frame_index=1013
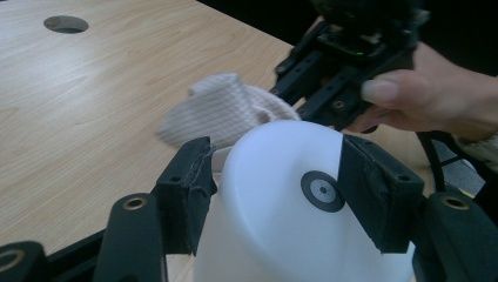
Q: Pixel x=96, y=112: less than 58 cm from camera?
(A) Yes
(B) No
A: A
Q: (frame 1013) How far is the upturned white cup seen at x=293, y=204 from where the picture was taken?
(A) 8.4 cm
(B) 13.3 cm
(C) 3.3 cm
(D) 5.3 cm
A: A
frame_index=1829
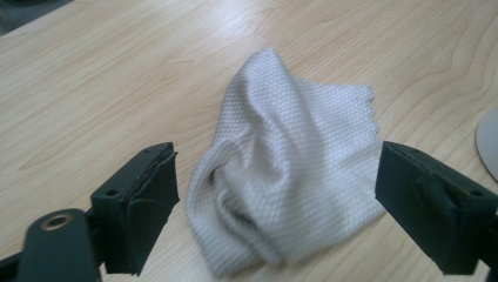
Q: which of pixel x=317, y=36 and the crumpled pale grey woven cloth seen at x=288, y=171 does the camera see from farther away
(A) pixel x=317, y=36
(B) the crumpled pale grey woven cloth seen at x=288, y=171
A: A
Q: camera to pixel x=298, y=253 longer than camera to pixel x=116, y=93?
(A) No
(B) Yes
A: A
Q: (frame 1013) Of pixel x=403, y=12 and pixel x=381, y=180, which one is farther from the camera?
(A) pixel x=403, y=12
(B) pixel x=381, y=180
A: A
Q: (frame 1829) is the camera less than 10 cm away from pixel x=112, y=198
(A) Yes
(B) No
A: A
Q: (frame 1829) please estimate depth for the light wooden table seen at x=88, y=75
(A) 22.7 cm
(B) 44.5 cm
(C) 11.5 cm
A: A
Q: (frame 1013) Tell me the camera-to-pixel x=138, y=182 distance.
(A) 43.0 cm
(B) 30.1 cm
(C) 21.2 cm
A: C
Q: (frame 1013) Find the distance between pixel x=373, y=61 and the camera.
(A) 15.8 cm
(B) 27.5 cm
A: A
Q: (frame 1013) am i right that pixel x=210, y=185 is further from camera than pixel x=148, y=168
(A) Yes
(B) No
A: B
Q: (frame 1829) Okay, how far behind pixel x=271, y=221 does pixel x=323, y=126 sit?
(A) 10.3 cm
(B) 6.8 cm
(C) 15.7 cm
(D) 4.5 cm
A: D
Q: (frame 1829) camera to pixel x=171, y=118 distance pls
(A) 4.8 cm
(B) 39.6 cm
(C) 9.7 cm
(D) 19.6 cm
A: D
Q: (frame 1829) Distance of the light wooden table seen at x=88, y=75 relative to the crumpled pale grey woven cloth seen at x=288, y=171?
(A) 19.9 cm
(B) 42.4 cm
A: A
